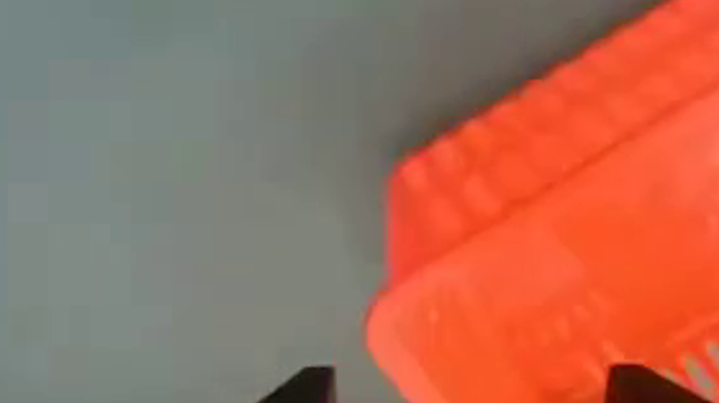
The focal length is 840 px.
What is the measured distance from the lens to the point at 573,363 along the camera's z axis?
20.3 centimetres

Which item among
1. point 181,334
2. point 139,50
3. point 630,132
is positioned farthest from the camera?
point 181,334

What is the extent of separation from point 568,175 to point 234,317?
94mm

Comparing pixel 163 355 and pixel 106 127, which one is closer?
pixel 106 127

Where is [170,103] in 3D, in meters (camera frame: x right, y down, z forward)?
(-0.037, -0.019, 0.168)

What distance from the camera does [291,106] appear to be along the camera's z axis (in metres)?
0.172

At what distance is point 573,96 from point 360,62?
43 millimetres

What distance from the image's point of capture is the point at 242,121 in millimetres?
172

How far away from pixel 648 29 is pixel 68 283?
5.15 inches

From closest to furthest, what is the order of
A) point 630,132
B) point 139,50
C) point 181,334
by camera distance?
point 630,132
point 139,50
point 181,334

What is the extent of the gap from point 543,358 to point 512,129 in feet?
0.226

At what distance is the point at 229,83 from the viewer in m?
0.169

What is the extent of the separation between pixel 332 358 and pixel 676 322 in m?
0.087

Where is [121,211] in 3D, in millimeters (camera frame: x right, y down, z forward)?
(-49, 2, 176)

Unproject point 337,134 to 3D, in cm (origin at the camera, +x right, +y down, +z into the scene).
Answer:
(-0.4, -1.4, 17.7)

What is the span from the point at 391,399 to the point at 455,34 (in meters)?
0.089

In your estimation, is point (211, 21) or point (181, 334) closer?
point (211, 21)

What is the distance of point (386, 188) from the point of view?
0.601 feet

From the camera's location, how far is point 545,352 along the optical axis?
0.659 ft

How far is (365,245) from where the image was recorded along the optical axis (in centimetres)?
18.8

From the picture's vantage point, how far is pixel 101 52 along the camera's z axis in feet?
0.532

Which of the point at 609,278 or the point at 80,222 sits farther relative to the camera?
the point at 609,278

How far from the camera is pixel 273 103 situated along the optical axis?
172 mm
